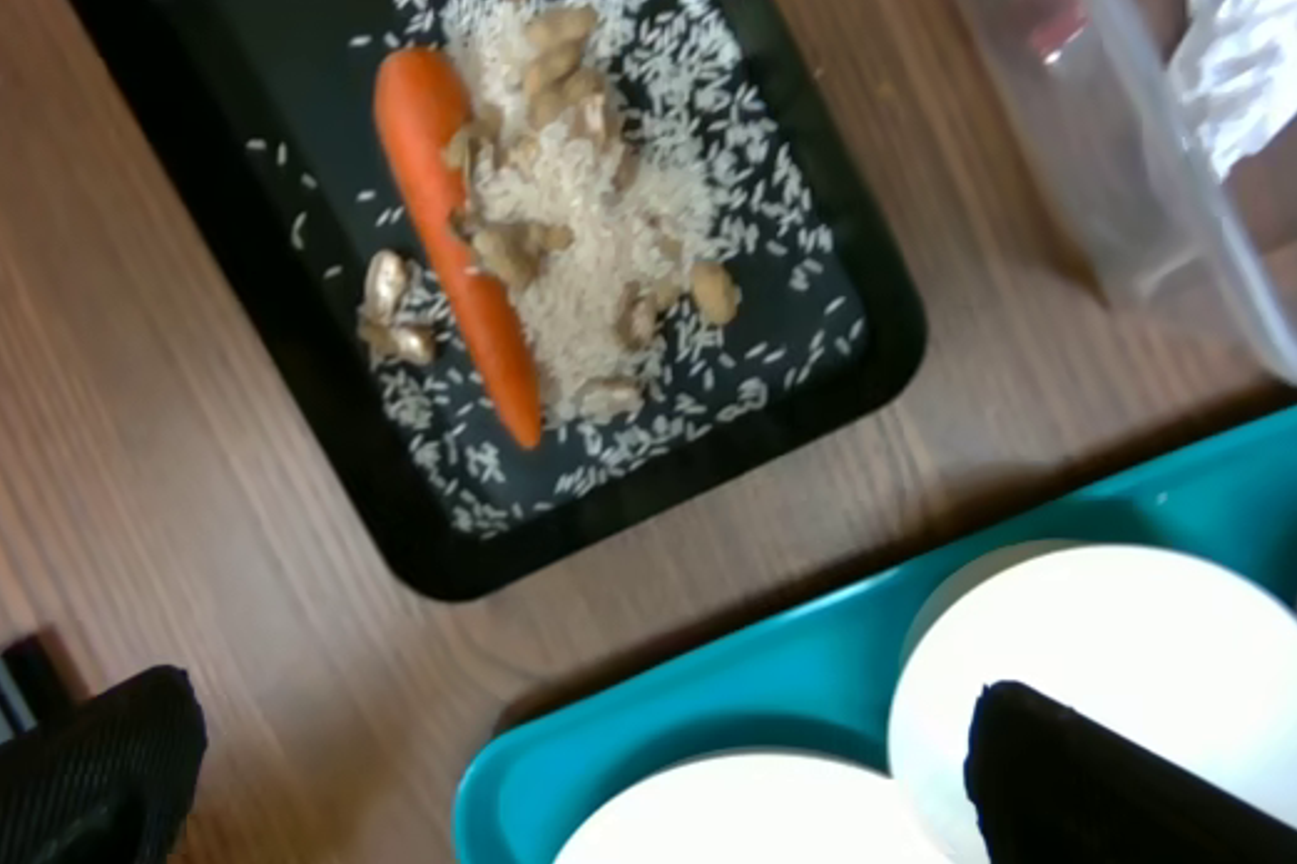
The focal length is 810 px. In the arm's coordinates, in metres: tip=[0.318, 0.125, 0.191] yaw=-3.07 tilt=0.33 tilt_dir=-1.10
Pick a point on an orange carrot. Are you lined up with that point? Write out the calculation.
Orange carrot: pixel (454, 222)
Where the gripper would land: (658, 440)
Error right in the image ~ -0.065 m
Error up in the image ~ 0.073 m
Image right, in the arm's axes = (cos(yaw), sin(yaw)) = (cos(-3.07), sin(-3.07)) = (-0.997, -0.072)
Image up, in the arm's axes = (-sin(yaw), cos(yaw)) = (0.072, -0.997)
Move = error right * image right + error up * image up = -0.065 * (-0.997, -0.072) + 0.073 * (0.072, -0.997) = (0.070, -0.068) m
New position = tip + move = (0.318, 0.125) + (0.070, -0.068) = (0.388, 0.057) m
Distance to move = sqrt(0.070**2 + (-0.068)**2) = 0.098 m
Lined up (within 0.02 m)? 0.098 >= 0.02, so no
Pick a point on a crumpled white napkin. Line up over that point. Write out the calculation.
Crumpled white napkin: pixel (1283, 65)
Where the gripper would land: (658, 440)
Error right in the image ~ 0.169 m
Error up in the image ~ 0.114 m
Image right, in the arm's axes = (cos(yaw), sin(yaw)) = (cos(-3.07), sin(-3.07)) = (-0.997, -0.072)
Image up, in the arm's axes = (-sin(yaw), cos(yaw)) = (0.072, -0.997)
Move = error right * image right + error up * image up = 0.169 * (-0.997, -0.072) + 0.114 * (0.072, -0.997) = (-0.160, -0.126) m
New position = tip + move = (0.318, 0.125) + (-0.160, -0.126) = (0.158, -0.001) m
Distance to move = sqrt((-0.160)**2 + (-0.126)**2) = 0.204 m
Already lined up (within 0.02 m)? 0.204 >= 0.02, so no
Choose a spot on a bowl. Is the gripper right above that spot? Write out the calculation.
Bowl: pixel (1109, 651)
Where the gripper would land: (658, 440)
Error right in the image ~ 0.134 m
Error up in the image ~ -0.051 m
Image right, in the arm's axes = (cos(yaw), sin(yaw)) = (cos(-3.07), sin(-3.07)) = (-0.997, -0.072)
Image up, in the arm's axes = (-sin(yaw), cos(yaw)) = (0.072, -0.997)
Move = error right * image right + error up * image up = 0.134 * (-0.997, -0.072) + (-0.051) * (0.072, -0.997) = (-0.137, 0.041) m
New position = tip + move = (0.318, 0.125) + (-0.137, 0.041) = (0.181, 0.166) m
Distance to move = sqrt((-0.137)**2 + 0.041**2) = 0.143 m
Lined up (within 0.02 m)? 0.143 >= 0.02, so no
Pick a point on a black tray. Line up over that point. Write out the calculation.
Black tray: pixel (290, 205)
Where the gripper would land: (658, 440)
Error right in the image ~ -0.135 m
Error up in the image ~ 0.082 m
Image right, in the arm's axes = (cos(yaw), sin(yaw)) = (cos(-3.07), sin(-3.07)) = (-0.997, -0.072)
Image up, in the arm's axes = (-sin(yaw), cos(yaw)) = (0.072, -0.997)
Move = error right * image right + error up * image up = -0.135 * (-0.997, -0.072) + 0.082 * (0.072, -0.997) = (0.140, -0.072) m
New position = tip + move = (0.318, 0.125) + (0.140, -0.072) = (0.458, 0.053) m
Distance to move = sqrt(0.140**2 + (-0.072)**2) = 0.157 m
Already lined up (within 0.02 m)? 0.157 >= 0.02, so no
